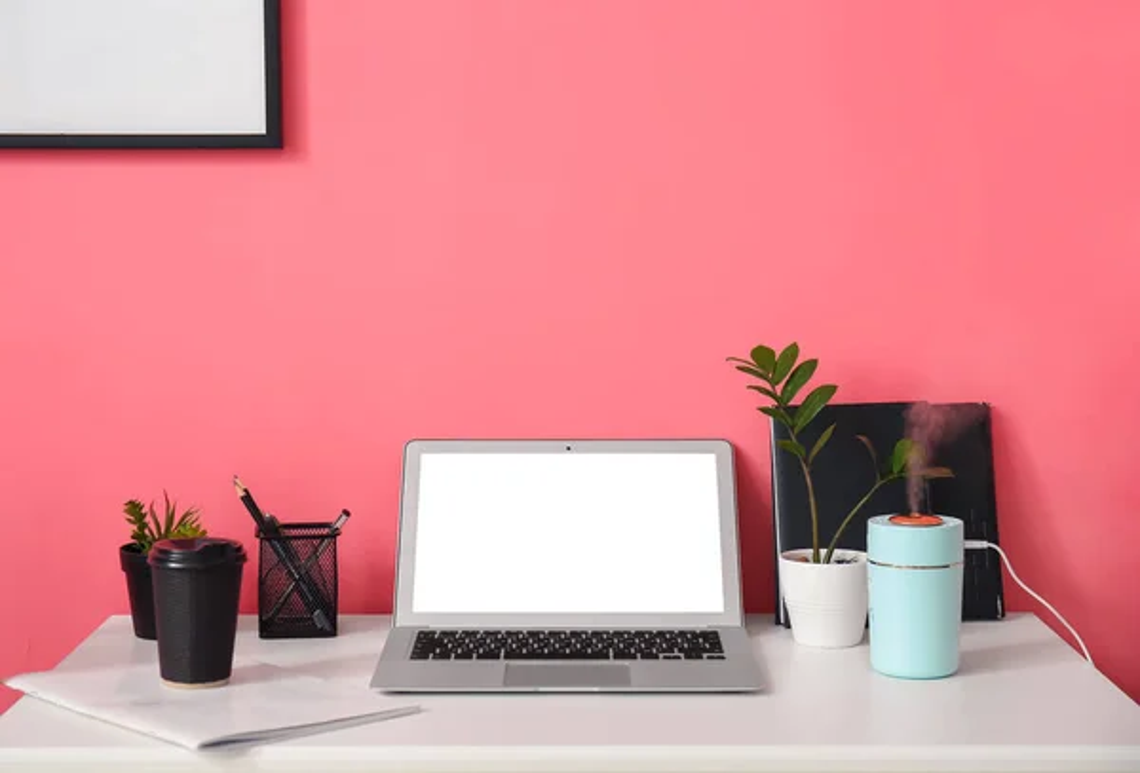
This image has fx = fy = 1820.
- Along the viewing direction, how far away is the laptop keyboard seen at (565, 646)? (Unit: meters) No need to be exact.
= 1.60
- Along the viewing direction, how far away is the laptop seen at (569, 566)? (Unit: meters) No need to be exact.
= 1.71
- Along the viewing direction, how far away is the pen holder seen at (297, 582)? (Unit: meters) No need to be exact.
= 1.70
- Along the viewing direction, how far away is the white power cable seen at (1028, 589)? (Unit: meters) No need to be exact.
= 1.73
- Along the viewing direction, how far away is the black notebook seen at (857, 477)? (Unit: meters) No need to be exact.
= 1.76
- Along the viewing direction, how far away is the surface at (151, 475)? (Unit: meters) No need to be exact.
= 1.80
